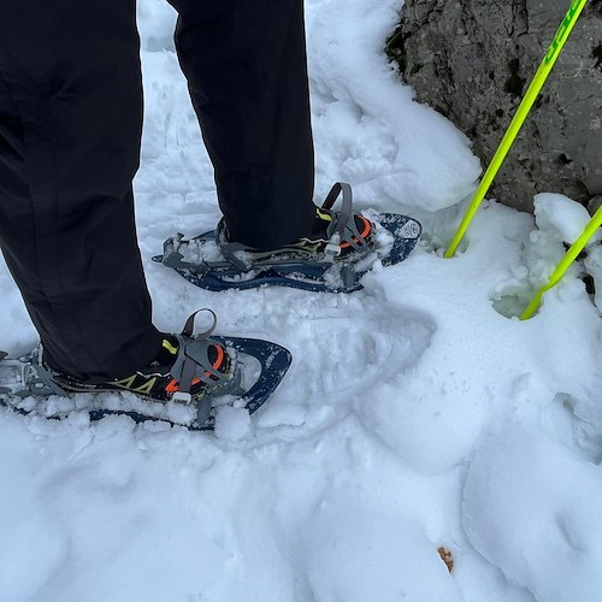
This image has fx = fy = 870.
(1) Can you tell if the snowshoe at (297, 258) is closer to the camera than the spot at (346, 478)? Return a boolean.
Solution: False
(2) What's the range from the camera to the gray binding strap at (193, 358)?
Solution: ~140.7 cm
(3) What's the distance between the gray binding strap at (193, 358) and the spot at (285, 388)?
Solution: ~16.7 cm
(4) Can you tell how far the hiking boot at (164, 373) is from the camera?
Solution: ~140.5 cm
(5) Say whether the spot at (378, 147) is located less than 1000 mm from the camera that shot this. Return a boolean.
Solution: False
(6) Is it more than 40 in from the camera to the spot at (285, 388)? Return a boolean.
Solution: True
